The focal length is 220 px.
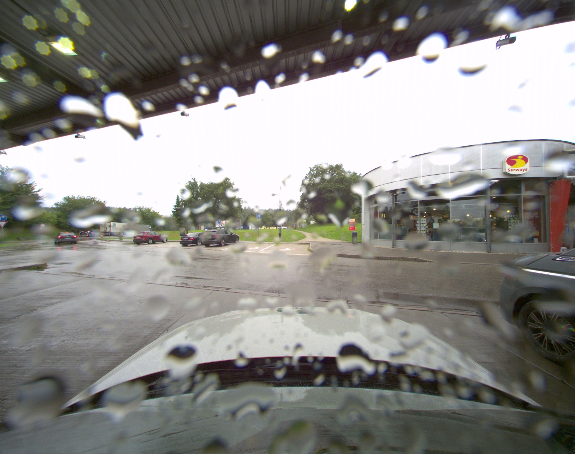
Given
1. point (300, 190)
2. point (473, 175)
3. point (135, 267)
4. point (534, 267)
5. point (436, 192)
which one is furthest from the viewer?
point (300, 190)

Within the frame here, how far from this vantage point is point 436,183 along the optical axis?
475 inches

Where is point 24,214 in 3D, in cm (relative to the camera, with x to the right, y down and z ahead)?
(-5038, -218, 4063)

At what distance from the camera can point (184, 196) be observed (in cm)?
5343

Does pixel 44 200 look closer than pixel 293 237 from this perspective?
No

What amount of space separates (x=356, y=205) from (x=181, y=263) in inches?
1465

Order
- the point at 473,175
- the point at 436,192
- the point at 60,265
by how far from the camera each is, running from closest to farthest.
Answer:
1. the point at 60,265
2. the point at 473,175
3. the point at 436,192

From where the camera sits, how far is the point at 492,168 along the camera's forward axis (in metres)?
10.6

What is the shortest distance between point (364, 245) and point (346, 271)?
8.46m

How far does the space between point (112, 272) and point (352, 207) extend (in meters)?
36.9

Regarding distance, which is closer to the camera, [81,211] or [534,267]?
[534,267]

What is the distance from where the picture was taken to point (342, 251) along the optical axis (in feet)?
39.9

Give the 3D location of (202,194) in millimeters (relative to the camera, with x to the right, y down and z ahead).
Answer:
(-23937, -8347, 57706)

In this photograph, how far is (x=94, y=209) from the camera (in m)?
58.0

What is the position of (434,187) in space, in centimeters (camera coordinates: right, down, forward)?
(808, -214, 1215)

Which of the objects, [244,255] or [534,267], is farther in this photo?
[244,255]

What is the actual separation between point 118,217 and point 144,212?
719 inches

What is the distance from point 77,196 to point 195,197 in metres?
38.9

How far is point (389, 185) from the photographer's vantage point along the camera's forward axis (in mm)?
13784

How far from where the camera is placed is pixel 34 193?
41675mm

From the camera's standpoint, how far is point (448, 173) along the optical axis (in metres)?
11.4

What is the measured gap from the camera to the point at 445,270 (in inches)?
290

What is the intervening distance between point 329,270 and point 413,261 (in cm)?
429
